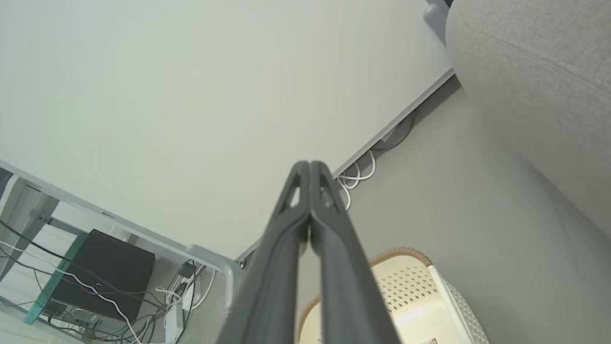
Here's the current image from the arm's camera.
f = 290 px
What is the distance between the camera and the spot at pixel 110,114? I need it in centimeters. Just the number. -> 66.1
How far is the spot at pixel 493,339 located from the spot at pixel 110,114? I need it in centimeters. Just the number. -> 86.4
Report the depth value at the spot at pixel 493,339. I need it in centimeters. Just the number. -> 43.1
Compute the depth of the spot at pixel 509,199 in camera coordinates. I need it in centimeters. Just the number. -> 51.3
How far does the spot at pixel 276,123 lie from the point of view of this shot? I need it in centimeters. Just the number. -> 71.9
